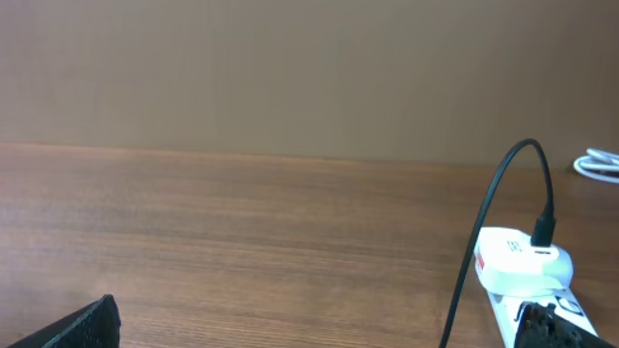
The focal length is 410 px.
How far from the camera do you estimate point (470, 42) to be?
0.545m

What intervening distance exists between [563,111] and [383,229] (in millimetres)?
333

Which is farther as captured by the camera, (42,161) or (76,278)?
(42,161)

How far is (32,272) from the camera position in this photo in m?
0.398

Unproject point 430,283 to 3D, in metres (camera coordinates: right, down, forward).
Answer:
(0.112, 0.102, 0.379)

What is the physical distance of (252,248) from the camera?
1.418 feet

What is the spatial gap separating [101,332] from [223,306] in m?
0.281

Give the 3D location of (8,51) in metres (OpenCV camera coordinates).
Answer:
(-0.458, -0.187, 0.631)

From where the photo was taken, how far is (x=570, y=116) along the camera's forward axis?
1.879ft

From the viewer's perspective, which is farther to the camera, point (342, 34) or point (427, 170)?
point (427, 170)

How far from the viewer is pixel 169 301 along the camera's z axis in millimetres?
361

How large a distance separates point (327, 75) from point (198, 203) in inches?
9.91

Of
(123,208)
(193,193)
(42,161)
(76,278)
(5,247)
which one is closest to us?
(76,278)

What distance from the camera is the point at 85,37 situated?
607mm

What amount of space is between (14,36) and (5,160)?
188 millimetres

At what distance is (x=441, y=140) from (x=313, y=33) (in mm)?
244

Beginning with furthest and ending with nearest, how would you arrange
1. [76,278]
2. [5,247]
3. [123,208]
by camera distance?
[123,208] > [5,247] > [76,278]

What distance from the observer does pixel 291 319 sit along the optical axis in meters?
0.342

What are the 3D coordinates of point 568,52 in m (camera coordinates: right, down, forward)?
(0.346, -0.162, 0.536)

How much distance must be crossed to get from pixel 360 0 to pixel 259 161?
0.880 ft

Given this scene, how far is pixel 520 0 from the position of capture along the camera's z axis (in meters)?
0.516

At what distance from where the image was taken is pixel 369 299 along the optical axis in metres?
0.363

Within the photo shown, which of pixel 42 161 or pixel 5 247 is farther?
pixel 42 161
